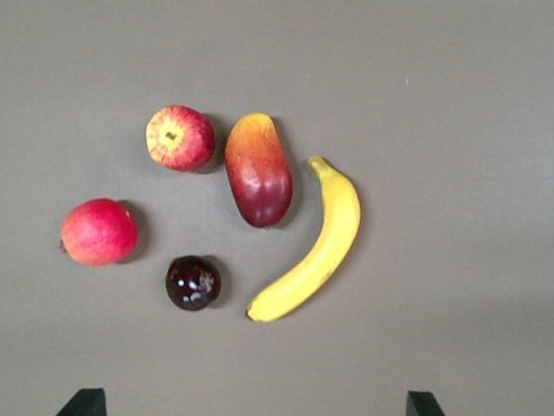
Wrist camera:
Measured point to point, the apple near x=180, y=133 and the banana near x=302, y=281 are 19.8 cm apart.
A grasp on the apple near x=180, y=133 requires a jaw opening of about 6.9 cm.
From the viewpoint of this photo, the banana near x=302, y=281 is 53.0 cm away.
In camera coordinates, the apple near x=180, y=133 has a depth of 52.4 cm.
